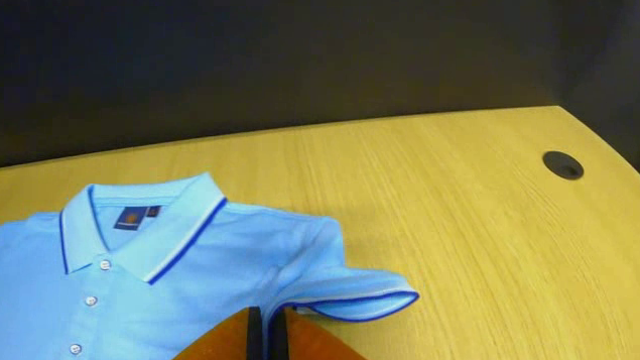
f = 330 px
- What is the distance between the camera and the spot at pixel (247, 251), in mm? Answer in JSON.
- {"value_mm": 234}
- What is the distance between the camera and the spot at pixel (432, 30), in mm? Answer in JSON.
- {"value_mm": 278}
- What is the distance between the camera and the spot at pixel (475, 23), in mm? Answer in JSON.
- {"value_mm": 276}
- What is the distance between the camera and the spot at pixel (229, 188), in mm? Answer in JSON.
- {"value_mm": 283}
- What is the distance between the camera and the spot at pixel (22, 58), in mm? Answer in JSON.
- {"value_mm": 187}
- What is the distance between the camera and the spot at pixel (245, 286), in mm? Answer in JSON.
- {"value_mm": 209}
